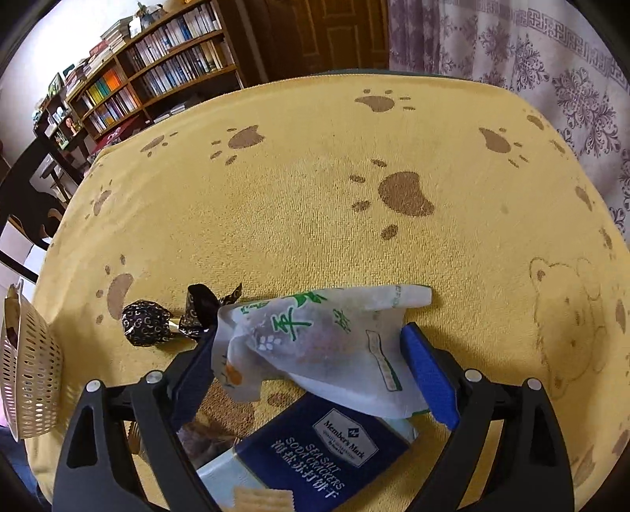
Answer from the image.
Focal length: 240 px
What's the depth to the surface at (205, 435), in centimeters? Approx. 9.6 cm.
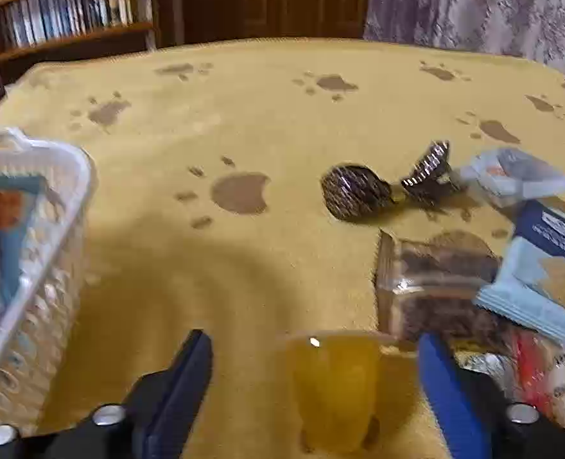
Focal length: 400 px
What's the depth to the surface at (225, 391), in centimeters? Approx. 15.7 cm.
